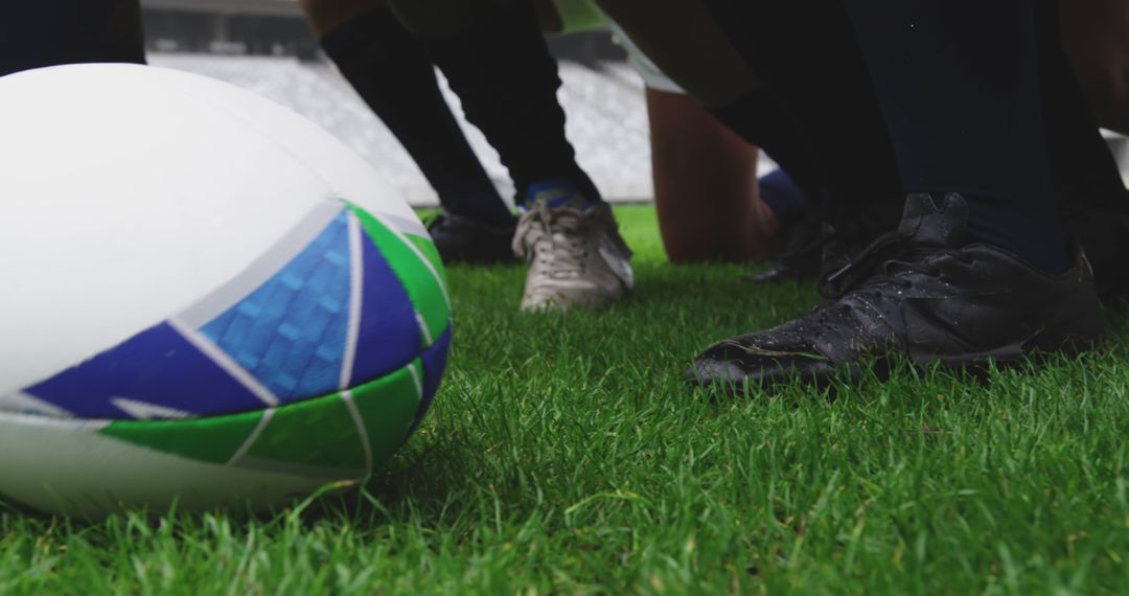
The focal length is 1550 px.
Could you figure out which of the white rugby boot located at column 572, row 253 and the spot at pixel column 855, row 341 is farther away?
The white rugby boot located at column 572, row 253.
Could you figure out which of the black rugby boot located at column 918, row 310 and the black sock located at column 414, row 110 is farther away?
The black sock.
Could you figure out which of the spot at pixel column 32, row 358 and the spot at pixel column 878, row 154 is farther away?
The spot at pixel column 878, row 154.
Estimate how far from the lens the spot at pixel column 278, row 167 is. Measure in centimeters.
Approximately 83.3 centimetres.
